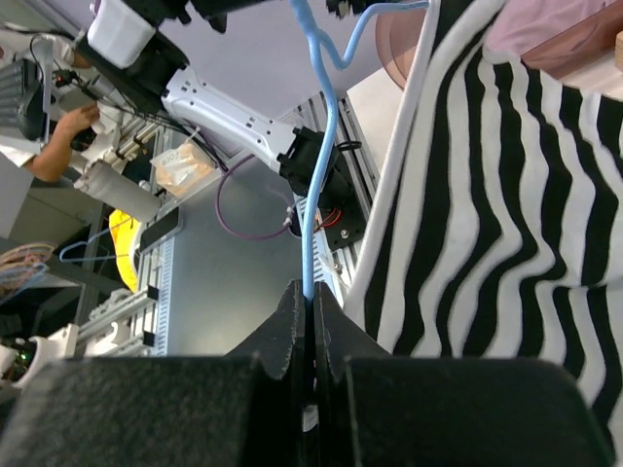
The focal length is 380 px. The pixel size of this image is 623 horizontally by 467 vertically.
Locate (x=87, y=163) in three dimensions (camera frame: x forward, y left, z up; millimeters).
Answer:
(1355, 819, 264)

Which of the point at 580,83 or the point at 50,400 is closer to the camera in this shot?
the point at 50,400

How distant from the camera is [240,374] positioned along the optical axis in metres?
0.034

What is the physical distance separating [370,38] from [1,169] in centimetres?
231.1

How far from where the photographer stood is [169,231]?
912 millimetres

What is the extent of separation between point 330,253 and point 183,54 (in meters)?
0.368

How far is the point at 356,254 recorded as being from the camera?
1.939 ft

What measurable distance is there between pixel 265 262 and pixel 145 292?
1.025 feet

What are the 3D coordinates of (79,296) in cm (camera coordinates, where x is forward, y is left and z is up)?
(241.8, 151.2, -37.6)

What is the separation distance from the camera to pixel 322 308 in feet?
0.357

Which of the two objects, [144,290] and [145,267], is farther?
[145,267]

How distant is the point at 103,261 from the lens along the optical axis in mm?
2545

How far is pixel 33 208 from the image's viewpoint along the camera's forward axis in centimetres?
273.2

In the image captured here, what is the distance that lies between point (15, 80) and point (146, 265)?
445 millimetres

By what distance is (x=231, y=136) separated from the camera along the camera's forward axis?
0.554m

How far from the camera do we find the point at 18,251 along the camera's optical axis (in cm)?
186.7

